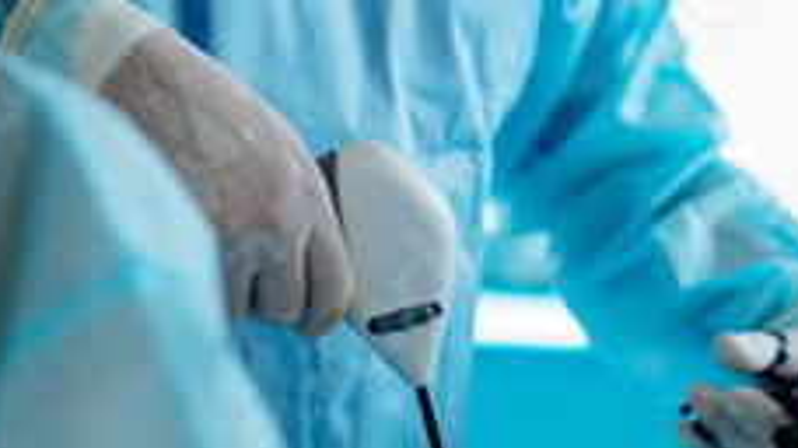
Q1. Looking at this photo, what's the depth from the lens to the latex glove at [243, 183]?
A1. 1.133 m

